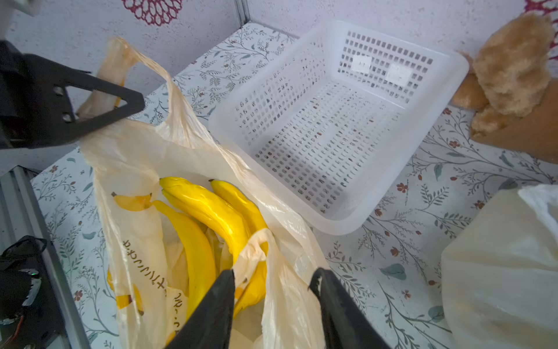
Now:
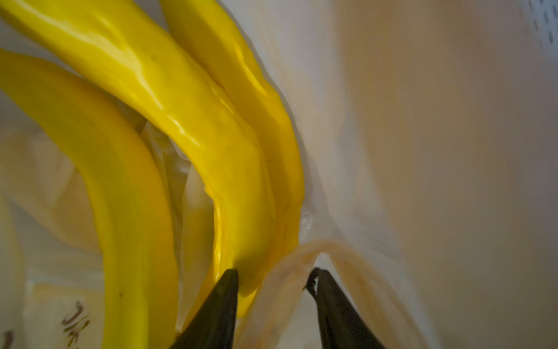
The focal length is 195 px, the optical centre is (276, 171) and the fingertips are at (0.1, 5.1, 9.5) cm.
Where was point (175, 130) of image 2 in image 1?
[220, 226]
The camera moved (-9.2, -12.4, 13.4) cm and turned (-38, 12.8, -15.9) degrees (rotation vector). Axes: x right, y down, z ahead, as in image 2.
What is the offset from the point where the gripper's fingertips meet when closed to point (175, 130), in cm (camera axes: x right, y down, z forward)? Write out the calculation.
Same point in image 1: (220, 226)
Lens distortion: small, but non-square pixels can throw off triangulation
Estimated depth ≈ 9.1 cm
Right of the camera = (x − centre x) × depth / focal length = (175 − 276) × 9.1 / 195 = -4.7 cm
Down from the camera = (y − centre y) × depth / focal length = (130 − 171) × 9.1 / 195 = -1.9 cm
Offset = (right, down, depth) − fingertips = (-4.7, -1.9, 9.1) − (0.1, 5.1, 9.5) = (-4.8, -7.0, -0.4) cm
Would the fingertips close on that exact spot? no
